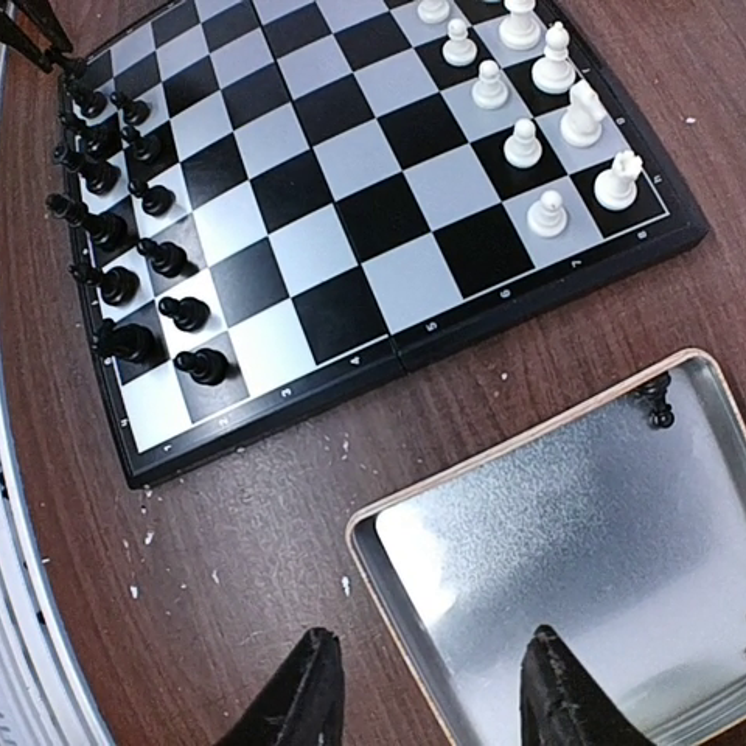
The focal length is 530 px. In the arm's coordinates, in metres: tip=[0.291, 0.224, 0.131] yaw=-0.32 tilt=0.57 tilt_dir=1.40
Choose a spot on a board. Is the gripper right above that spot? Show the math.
Board: at (345, 218)
Spot straight below the gripper: (457, 544)
Error right in the picture ≈ -0.042 m
Error up in the picture ≈ 0.136 m
Picture right, in the arm's axes = (cos(yaw), sin(yaw)) = (cos(-0.32), sin(-0.32)) = (0.949, -0.315)
Picture up, in the arm's axes = (-sin(yaw), cos(yaw)) = (0.315, 0.949)
Move = error right × picture right + error up × picture up = -0.042 × (0.949, -0.315) + 0.136 × (0.315, 0.949) = (0.003, 0.142) m
New position = tip + move = (0.291, 0.224) + (0.003, 0.142) = (0.294, 0.366) m
Length of the move = √(0.003² + 0.142²) = 0.142 m
Lined up (within 0.02 m)? 0.142 ≥ 0.02, so no
